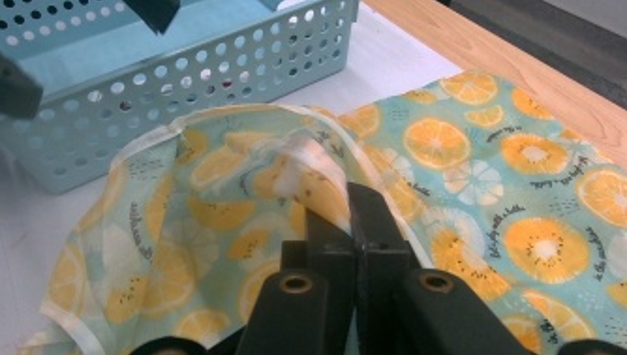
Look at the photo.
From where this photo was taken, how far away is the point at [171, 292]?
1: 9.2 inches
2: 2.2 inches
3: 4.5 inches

1: 9.2 inches

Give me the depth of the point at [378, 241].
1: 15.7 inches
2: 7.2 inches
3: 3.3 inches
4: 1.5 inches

3: 3.3 inches

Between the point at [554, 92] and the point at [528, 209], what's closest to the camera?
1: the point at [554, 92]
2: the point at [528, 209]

2: the point at [528, 209]

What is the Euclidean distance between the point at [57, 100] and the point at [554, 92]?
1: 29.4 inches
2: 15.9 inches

2: 15.9 inches

